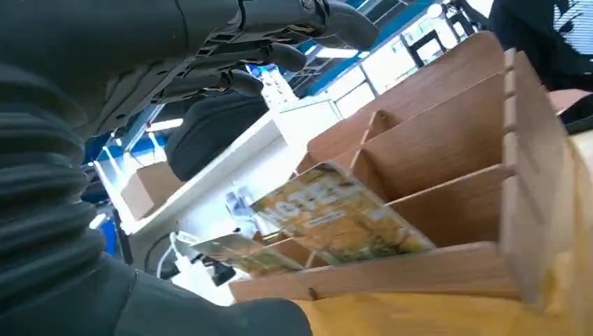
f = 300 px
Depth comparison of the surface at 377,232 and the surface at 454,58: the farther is the surface at 454,58.
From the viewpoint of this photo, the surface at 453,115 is 6.9in away.
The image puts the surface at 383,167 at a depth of 8.6in.
